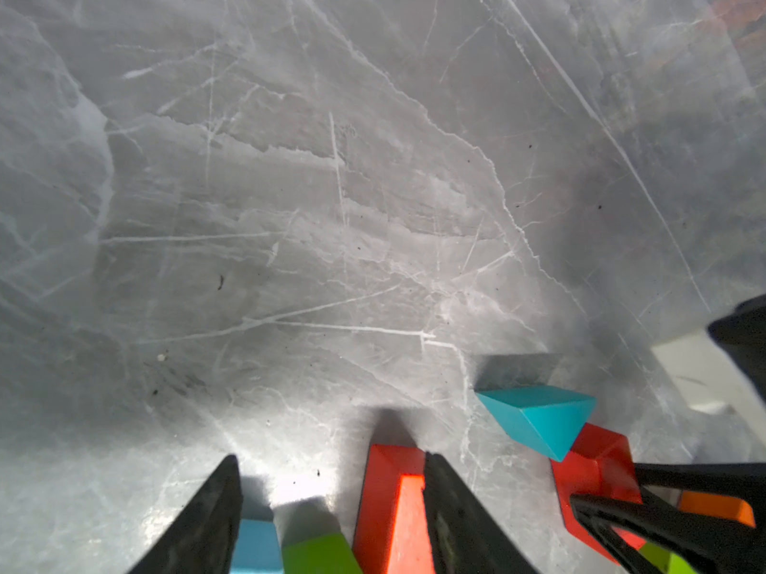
end effector line-up move for the small red block at column 595, row 469 - right by 13.4 centimetres, down by 6.9 centimetres
L/R offset from the fingertips to the light blue block at column 541, row 415 - right by 9.7 centimetres
